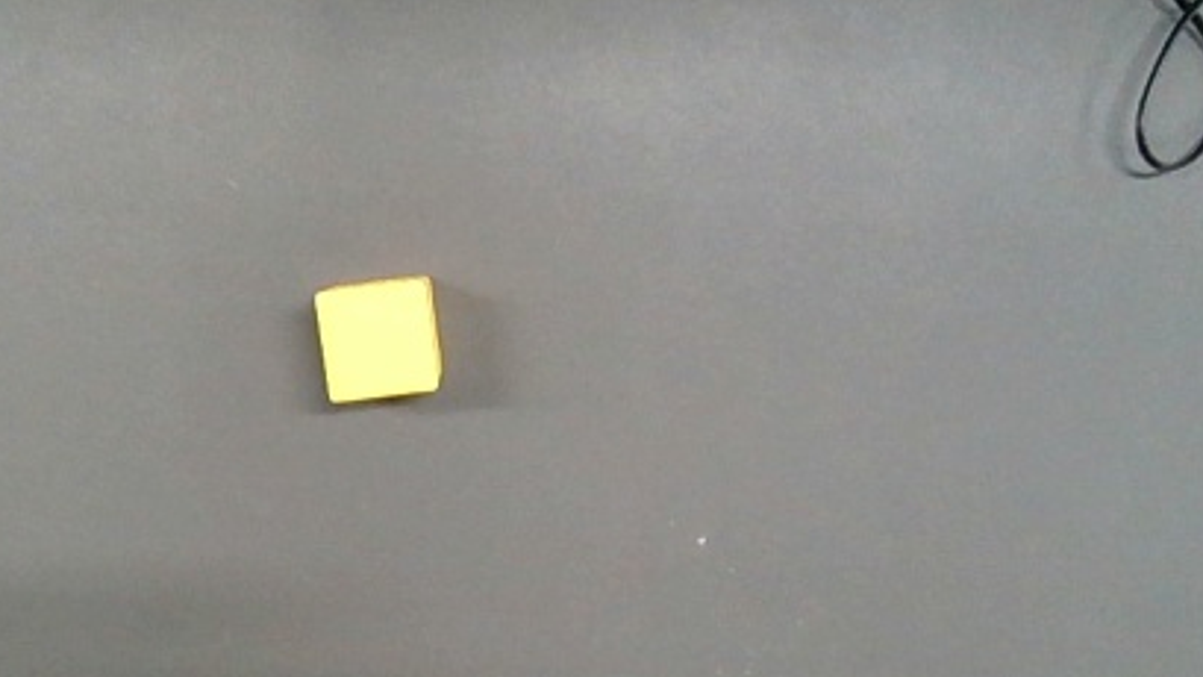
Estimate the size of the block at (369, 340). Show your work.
True size ≈ 5.3 cm
Edges: (320, 346), (437, 332)
Size in the image = √((437 - 320)² + (346 - 332)²) = 118 px
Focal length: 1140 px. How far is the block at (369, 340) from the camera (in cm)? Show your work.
Depth = focal length · true size / size in the image = 1140 · 5.3 / 118 = 51.2 cm
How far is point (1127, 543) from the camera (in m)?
0.573
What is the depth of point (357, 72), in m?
0.540
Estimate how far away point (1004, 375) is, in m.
0.559
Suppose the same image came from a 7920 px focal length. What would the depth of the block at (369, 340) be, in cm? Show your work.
Depth = focal length · true size / size in the image = 7920 · 5.3 / 118 = 355.7 cm
